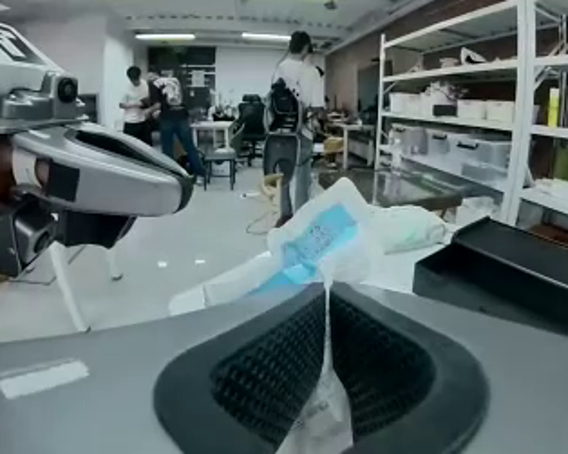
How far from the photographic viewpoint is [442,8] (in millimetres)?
2207

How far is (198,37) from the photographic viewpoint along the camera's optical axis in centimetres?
462.7

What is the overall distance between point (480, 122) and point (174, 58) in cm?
581.9

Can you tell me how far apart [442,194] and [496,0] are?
7.498 feet

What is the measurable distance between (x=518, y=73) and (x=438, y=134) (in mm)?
889

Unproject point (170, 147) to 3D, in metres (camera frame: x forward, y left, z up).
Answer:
(3.555, 1.563, 1.008)

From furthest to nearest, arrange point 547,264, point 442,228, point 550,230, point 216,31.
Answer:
point 216,31
point 550,230
point 442,228
point 547,264

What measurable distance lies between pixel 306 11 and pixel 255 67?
5.135 feet

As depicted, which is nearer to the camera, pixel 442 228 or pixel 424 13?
pixel 442 228

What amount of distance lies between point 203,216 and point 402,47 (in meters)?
2.979

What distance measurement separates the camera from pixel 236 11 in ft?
13.227

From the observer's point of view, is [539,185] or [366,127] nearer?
[539,185]

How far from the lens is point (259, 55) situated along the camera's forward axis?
15.927 ft

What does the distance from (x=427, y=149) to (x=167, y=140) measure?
321.8 centimetres

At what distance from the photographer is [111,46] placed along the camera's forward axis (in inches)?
158.36

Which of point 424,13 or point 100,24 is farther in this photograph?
point 100,24

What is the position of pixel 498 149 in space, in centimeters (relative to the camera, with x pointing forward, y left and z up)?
(141.3, -140.3, 43.5)

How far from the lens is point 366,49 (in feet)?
13.579

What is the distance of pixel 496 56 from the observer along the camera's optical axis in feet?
5.808

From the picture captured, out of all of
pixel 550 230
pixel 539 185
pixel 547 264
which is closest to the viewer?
pixel 547 264

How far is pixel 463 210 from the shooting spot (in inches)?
73.27

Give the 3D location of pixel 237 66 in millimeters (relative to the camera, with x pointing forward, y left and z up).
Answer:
(4971, 1056, 3219)

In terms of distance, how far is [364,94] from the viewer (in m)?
3.875
